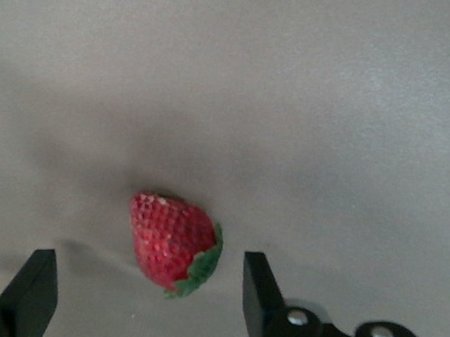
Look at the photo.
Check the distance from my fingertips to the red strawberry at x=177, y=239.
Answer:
2.6 cm
